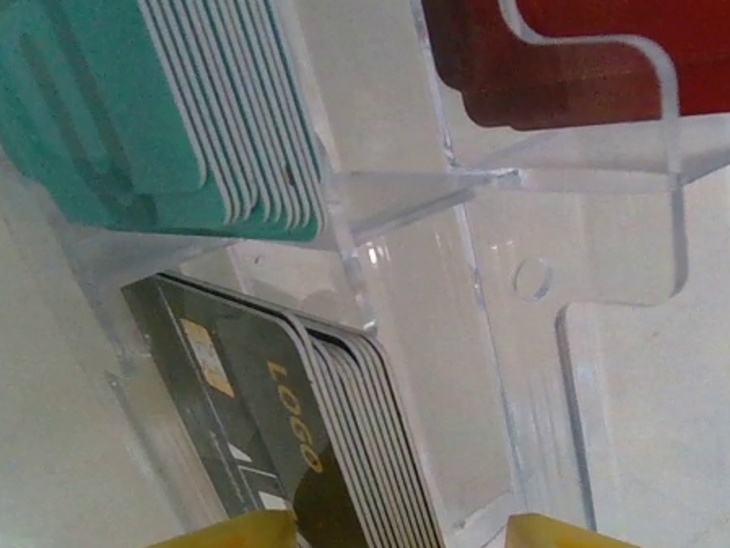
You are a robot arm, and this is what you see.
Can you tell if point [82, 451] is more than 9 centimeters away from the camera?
Yes.
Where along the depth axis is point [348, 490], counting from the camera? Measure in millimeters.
75
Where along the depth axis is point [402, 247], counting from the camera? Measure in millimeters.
133
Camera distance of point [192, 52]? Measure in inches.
2.6
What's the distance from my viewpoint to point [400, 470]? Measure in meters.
0.078
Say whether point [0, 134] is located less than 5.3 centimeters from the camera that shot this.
No.
